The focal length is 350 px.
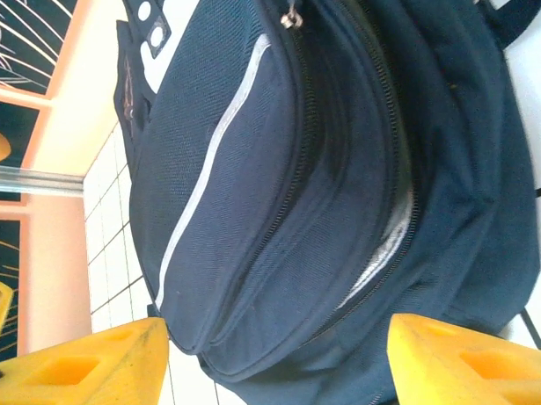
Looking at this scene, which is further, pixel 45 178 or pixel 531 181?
pixel 45 178

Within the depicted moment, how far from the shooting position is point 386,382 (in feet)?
0.615

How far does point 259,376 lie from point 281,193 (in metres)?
0.141

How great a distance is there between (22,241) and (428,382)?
0.870 m

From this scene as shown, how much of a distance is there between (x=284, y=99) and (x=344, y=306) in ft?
0.362

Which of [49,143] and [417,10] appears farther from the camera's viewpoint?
[49,143]

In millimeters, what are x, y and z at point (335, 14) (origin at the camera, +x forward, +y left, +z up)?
(149, -28, 81)

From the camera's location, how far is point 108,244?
63.3 centimetres

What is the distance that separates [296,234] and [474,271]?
9.5 centimetres

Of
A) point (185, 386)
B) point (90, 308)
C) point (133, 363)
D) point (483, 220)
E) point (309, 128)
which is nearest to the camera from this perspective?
point (133, 363)

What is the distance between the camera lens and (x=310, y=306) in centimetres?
17.4

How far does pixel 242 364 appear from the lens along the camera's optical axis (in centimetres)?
21.4

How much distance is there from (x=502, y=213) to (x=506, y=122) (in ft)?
0.151

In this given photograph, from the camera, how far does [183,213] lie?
207 mm

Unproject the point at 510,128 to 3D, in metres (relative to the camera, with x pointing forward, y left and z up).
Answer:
(0.175, -0.122, 0.037)

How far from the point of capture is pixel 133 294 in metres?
0.537

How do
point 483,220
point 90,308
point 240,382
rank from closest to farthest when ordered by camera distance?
point 483,220 < point 240,382 < point 90,308

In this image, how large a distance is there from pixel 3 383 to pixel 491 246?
196 mm

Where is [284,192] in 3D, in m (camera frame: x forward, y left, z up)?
(0.148, -0.006, 0.004)

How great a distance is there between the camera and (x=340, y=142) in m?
0.151

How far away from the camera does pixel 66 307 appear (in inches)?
28.58

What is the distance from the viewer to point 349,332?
199 mm
